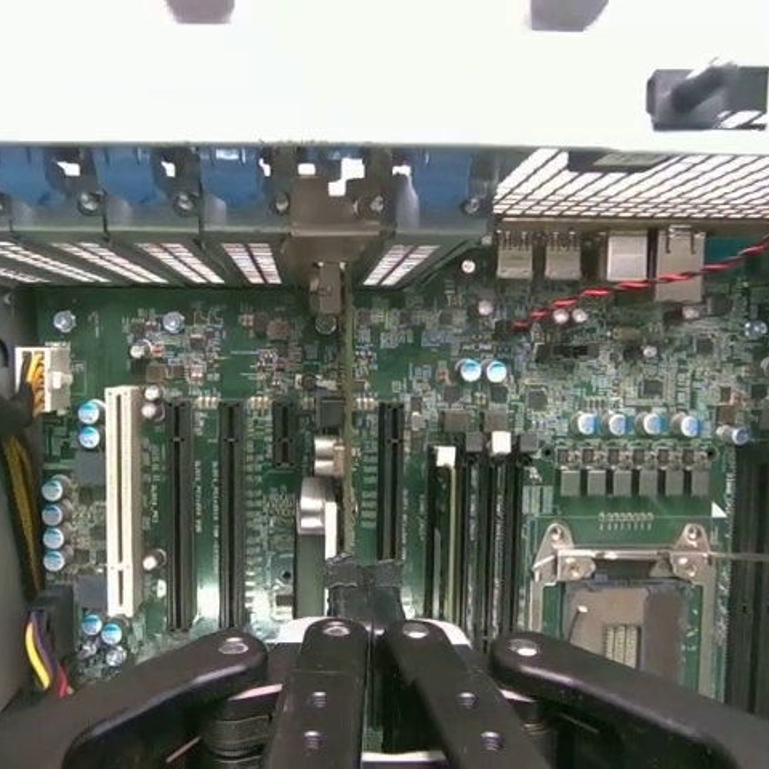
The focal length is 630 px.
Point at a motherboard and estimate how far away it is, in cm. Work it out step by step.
Location: (542, 471)
Endpoints: (44, 459), (741, 476)
Span in pixels = √((741 - 44)² + (476 - 459)²) = 697 px
Real span ≈ 27.6 cm
Depth = focal length · real span / span in pixels = 630 · 27.6 / 697 = 24.9 cm
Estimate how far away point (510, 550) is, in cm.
24.8
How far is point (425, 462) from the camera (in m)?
0.25
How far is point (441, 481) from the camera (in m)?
0.24
